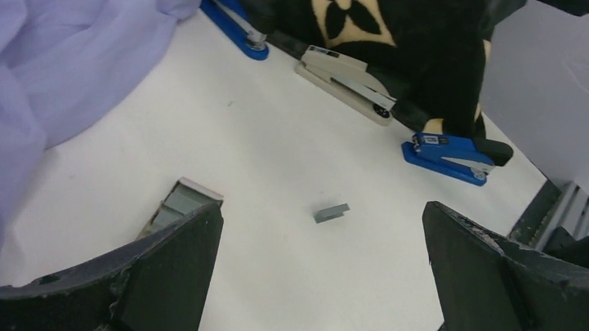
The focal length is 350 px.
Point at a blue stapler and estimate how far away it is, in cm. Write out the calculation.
Location: (461, 158)
Edge pixels: (402, 144), (501, 166)
Size in the image = √((501 - 402)² + (166 - 144)²) = 101 px
True size ≈ 14.6 cm
Depth = focal length × true size / size in the image = 350 × 14.6 / 101 = 50.6 cm
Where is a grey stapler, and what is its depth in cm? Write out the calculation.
Location: (355, 82)
Edge pixels: (302, 55), (394, 104)
Size in the image = √((394 - 302)² + (104 - 55)²) = 104 px
True size ≈ 13.9 cm
Depth = focal length × true size / size in the image = 350 × 13.9 / 104 = 46.8 cm
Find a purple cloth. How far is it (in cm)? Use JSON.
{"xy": [74, 24], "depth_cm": 31.7}
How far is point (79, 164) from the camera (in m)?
0.267
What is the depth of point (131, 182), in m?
0.279
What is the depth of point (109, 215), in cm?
25.6
